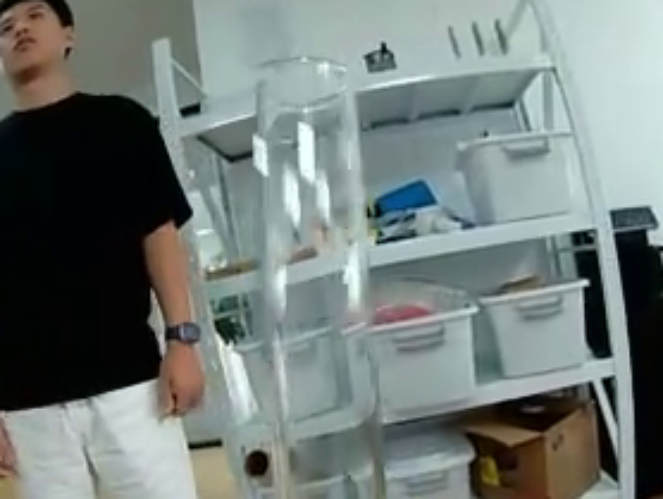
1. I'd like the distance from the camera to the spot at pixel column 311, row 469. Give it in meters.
0.102 meters
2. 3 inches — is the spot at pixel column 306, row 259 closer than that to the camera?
no
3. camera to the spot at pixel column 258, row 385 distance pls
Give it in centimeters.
132.8 centimeters
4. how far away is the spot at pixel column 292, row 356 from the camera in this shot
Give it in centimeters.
11.0 centimeters
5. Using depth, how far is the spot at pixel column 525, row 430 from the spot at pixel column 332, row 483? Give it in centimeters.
130.1 centimeters
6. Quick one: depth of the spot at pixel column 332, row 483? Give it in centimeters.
10.1 centimeters
